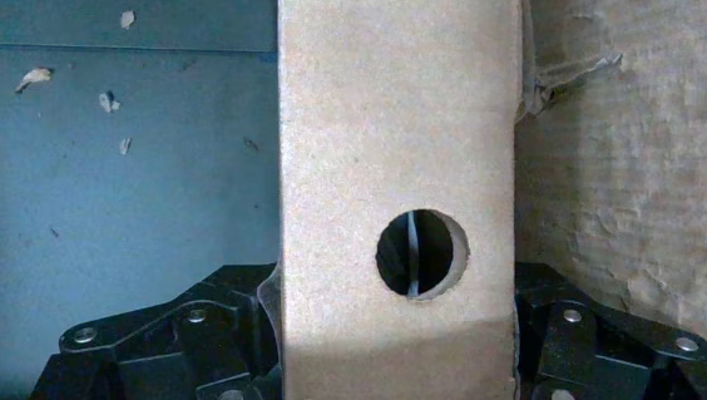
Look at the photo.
viewer distance to the spot at pixel (344,330) (centimeters) ... 11.6
est. distance the spot at pixel (332,242) to the spot at pixel (359,182) (centimeters) ... 1.4
estimated depth of the spot at pixel (339,282) (centimeters) ... 11.6
viewer distance to the spot at pixel (355,128) (centimeters) ... 11.7
the spot at pixel (344,330) distance from the spot at pixel (386,375) (centimeters) ... 1.4
